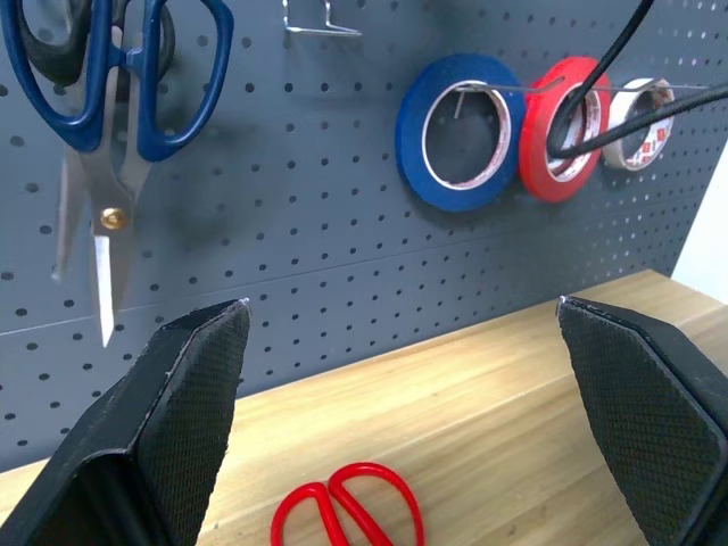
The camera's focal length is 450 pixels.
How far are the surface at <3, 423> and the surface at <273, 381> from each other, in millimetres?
188 mm
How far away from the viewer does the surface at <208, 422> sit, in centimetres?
7.7 cm
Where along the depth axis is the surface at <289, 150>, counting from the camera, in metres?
0.298 m
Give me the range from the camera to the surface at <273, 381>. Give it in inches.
15.3 in
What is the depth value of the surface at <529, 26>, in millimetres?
347 mm
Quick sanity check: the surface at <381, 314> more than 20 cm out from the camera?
yes
